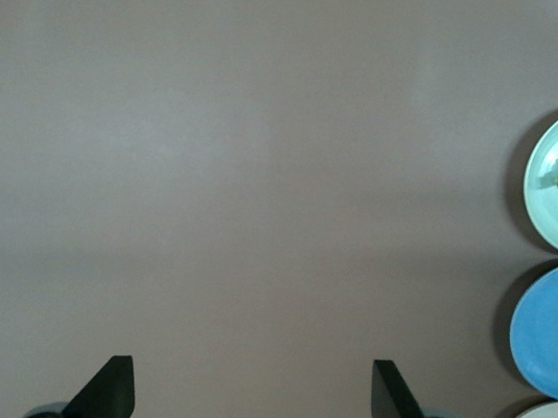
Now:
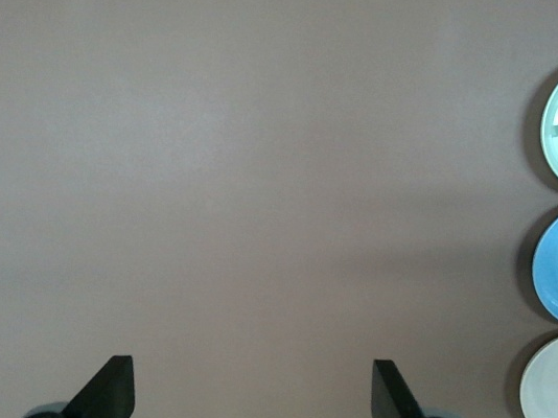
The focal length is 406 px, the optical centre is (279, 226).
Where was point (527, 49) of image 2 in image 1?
[512, 93]
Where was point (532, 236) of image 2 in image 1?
[511, 296]
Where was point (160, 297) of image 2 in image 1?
[108, 340]
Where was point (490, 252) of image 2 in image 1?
[466, 310]
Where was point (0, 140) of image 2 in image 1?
out of view
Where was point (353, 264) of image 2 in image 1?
[316, 316]
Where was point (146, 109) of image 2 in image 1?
[98, 140]
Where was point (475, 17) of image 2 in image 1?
[457, 55]
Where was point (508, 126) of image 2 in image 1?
[489, 175]
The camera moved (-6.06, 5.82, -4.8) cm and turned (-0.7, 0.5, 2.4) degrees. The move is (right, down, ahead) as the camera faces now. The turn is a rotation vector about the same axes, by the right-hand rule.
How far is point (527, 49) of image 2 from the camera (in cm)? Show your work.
Match in image 1: (512, 93)
Lens distortion: small
Corrected for the turn = (512, 93) rotated by (0.7, -0.5, -2.4) degrees = (502, 79)
Shift in y = 79 - 49 = 30 px
Pixels from centre = 79 - 226 = -147 px
Depth = (focal length * move down - pixels from centre * move ahead) / shift = (406 * 5.82 - (-147) * (-4.8)) / 30 = (2362.92 - 705.6) / 30 = 1657.32 / 30 = 55.2 cm
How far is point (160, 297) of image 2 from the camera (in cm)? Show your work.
Match in image 1: (108, 340)
Lens distortion: small
Corrected for the turn = (108, 340) rotated by (0.7, -0.5, -2.4) degrees = (109, 342)
Shift in x = 109 - 160 = -51 px
Pixels from centre = 109 - 279 = -170 px
Depth = (focal length * move right - pixels from centre * move ahead) / shift = (406 * (-6.06) - (-170) * (-4.8)) / (-51) = (-2460.36 - 816) / (-51) = -3276.36 / (-51) = 64.2 cm
